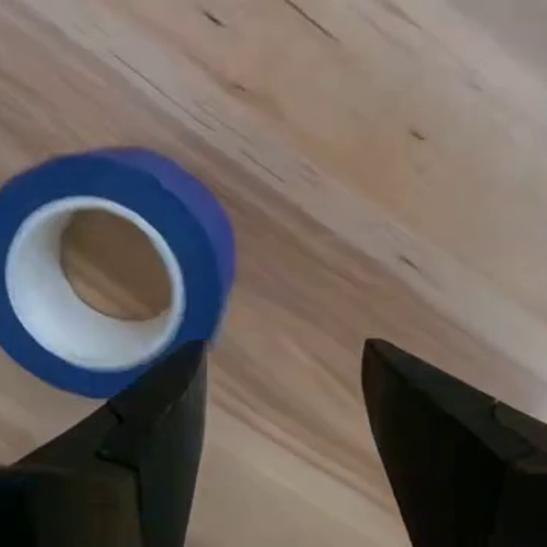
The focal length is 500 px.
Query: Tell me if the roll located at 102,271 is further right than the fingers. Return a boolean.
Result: False
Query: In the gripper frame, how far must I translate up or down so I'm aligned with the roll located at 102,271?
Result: Up: 8 mm
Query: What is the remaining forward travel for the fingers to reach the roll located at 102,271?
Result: 35 mm
